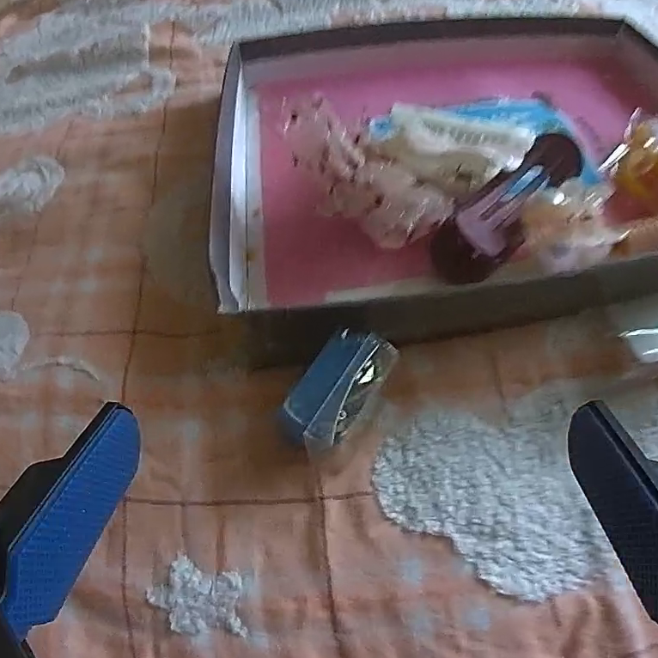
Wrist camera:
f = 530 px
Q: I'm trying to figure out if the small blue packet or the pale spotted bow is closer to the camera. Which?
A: the small blue packet
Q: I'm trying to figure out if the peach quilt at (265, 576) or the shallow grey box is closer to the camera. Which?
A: the peach quilt
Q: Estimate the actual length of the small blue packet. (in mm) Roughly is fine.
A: about 47 mm
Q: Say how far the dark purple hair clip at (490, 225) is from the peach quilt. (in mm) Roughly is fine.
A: about 168 mm
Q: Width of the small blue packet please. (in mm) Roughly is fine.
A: about 23 mm
